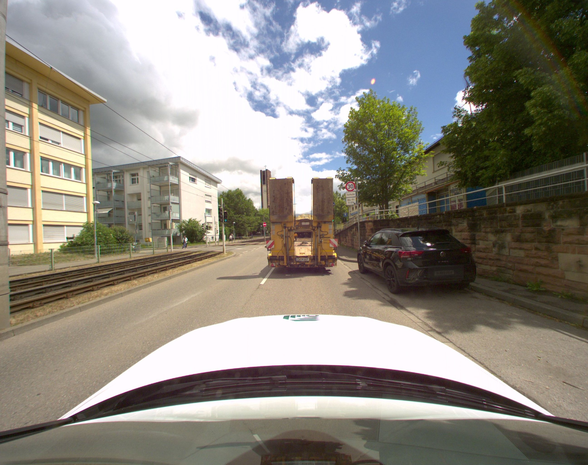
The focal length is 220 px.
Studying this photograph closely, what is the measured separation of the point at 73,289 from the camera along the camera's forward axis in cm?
644

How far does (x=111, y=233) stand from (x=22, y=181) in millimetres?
6198

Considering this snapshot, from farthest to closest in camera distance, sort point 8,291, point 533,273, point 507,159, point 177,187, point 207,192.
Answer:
point 207,192 → point 177,187 → point 507,159 → point 533,273 → point 8,291

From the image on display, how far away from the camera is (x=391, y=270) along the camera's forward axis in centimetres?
533

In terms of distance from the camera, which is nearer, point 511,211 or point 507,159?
point 511,211

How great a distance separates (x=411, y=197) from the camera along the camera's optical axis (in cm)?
2224

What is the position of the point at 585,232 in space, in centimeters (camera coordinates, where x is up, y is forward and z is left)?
(-2, 369, -482)

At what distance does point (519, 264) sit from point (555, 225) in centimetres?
110

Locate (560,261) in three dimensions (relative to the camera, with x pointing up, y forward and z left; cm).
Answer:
(-55, 404, -482)

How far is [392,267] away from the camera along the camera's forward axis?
17.4ft

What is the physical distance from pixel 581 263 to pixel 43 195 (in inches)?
1118

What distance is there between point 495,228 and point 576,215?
160 centimetres

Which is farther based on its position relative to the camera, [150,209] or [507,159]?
[150,209]

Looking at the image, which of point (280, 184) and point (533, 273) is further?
point (280, 184)

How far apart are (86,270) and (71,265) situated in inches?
70.7

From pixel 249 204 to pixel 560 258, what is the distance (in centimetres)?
5568

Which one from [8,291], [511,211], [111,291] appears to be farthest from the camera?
[111,291]

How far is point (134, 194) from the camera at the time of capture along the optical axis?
39.2m

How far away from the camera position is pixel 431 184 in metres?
19.4

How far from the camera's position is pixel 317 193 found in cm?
772

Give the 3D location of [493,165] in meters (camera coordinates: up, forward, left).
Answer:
(2.40, 8.16, -7.26)

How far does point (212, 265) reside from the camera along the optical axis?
10.3m

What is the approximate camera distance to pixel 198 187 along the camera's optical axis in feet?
131
